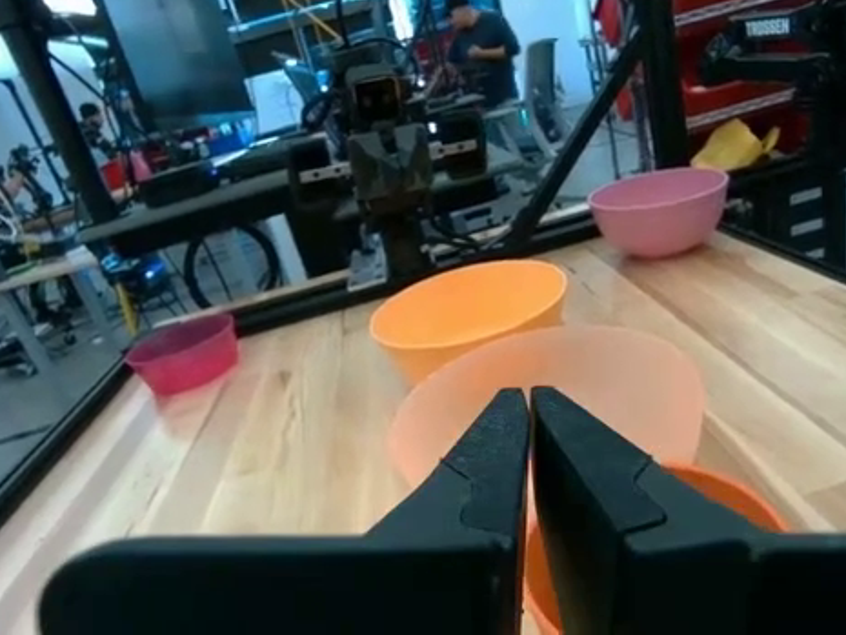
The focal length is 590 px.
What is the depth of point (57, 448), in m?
0.556
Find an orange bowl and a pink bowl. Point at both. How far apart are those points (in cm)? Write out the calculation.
Orange bowl: at (484, 301), depth ≈ 55.7 cm
Pink bowl: at (659, 208), depth ≈ 59.4 cm
Offset in the image plane ≈ 20.0 cm
Depth offset = 59.4 - 55.7 = 3.7 cm
Straight-line distance = sqrt(offset in the image plane^2 + depth offset^2) = sqrt(20.0^2 + 3.7^2) = 20.3 cm
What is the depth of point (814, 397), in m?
0.377
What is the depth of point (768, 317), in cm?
48.2
